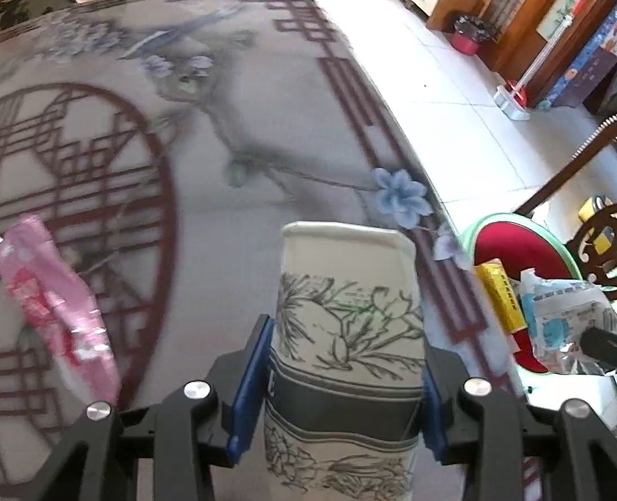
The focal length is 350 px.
Which object, the point at [519, 54] or the point at [80, 144], has more distance to the camera?
The point at [519, 54].
For this image, determine the depth of the point at [436, 30].
206.7 centimeters.
depth check: the point at [613, 271] vs the point at [137, 105], which is farther
The point at [613, 271].
What is the depth value of the point at [470, 407]?
7.0 centimeters.
